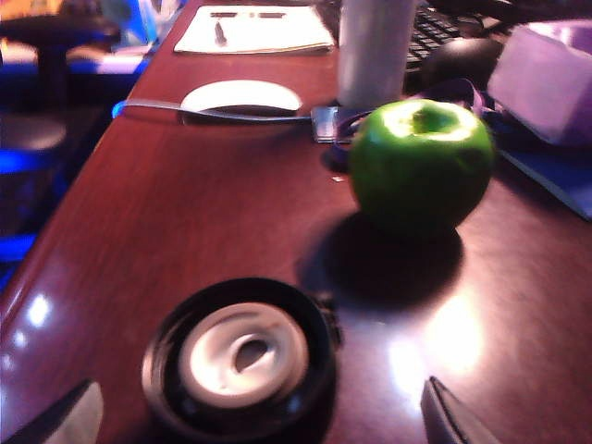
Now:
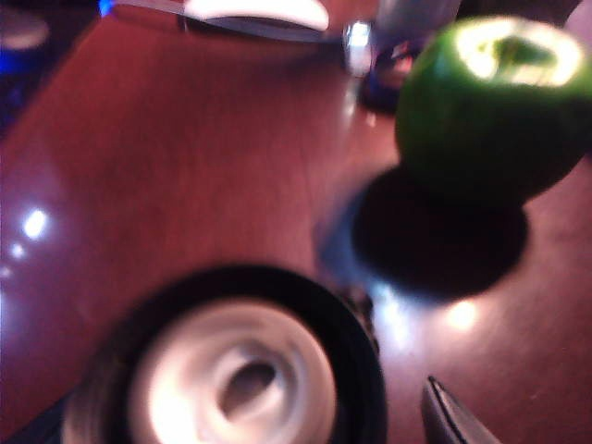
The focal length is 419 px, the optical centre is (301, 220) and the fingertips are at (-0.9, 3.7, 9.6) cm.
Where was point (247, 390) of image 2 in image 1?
[249, 356]
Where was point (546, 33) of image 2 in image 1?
[447, 107]
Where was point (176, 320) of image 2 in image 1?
[204, 318]
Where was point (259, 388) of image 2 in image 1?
[257, 354]
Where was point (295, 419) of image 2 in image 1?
[279, 369]
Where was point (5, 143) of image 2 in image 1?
[51, 223]
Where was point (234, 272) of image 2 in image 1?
[237, 284]
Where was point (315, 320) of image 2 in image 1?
[292, 310]
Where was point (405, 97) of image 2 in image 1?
[353, 160]
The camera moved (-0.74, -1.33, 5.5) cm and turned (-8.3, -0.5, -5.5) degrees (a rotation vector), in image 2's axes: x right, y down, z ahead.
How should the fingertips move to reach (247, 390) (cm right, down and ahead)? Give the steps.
Match in image 1: (249, 356)
Lens distortion: small
Corrected for the turn = (249, 356) rotated by (8.3, 0.5, 5.5) degrees = (245, 286)
Parallax in y = 286 - 390 = -104 px
Pixels from centre = 286 - 220 = 66 px
Depth = (focal length × move down - pixels from centre × move ahead) / parallax = (419 × (-1.33) - 66 × 5.5) / (-104) = (-557.27 - 363) / (-104) = -920.27 / (-104) = 8.8 cm
Right of the camera = (x - centre x) × depth / focal length = (247 - 301) × 8.8 / 419 = -1.1 cm
Down from the camera = (y - centre y) × depth / focal length = (390 - 220) × 8.8 / 419 = 3.6 cm
Offset = (right, down, depth) - fingertips = (-1.1, 3.6, 8.8) - (-0.9, 3.7, 9.6) = (-0.2, -0.1, -0.8) cm
Between the fingers? yes
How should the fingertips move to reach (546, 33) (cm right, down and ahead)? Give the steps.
Match in image 1: (447, 107)
Lens distortion: small
Corrected for the turn = (447, 107) rotated by (8.3, 0.5, 5.5) degrees = (472, 54)
Parallax in x = 472 - 546 = -74 px
Pixels from centre = 472 - 301 = 171 px
Depth = (focal length × move right - pixels from centre × move ahead) / parallax = (419 × (-0.74) - 171 × 5.5) / (-74) = (-310.06 - 940.5) / (-74) = -1250.56 / (-74) = 16.9 cm
Right of the camera = (x - centre x) × depth / focal length = (546 - 301) × 16.9 / 419 = 9.9 cm
Down from the camera = (y - centre y) × depth / focal length = (33 - 220) × 16.9 / 419 = -7.5 cm
Offset = (right, down, depth) - fingertips = (9.9, -7.5, 16.9) - (-0.9, 3.7, 9.6) = (10.8, -11.2, 7.3) cm
Between the fingers? no
